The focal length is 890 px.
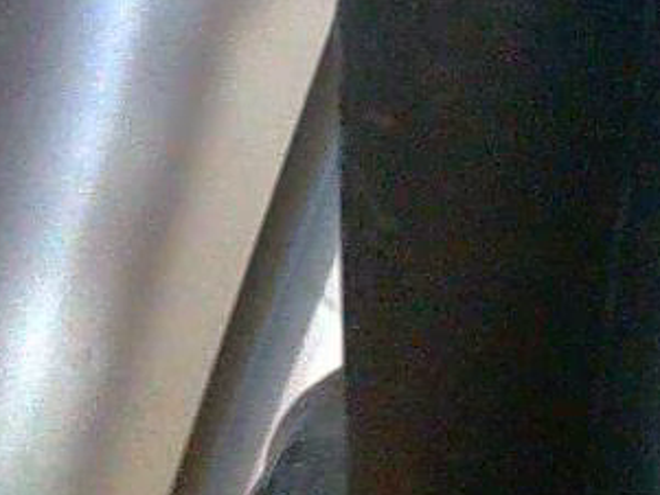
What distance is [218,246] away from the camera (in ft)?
2.265

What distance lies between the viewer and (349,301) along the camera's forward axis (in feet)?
0.185

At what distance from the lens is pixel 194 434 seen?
0.763 m

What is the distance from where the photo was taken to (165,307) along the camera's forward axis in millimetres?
687
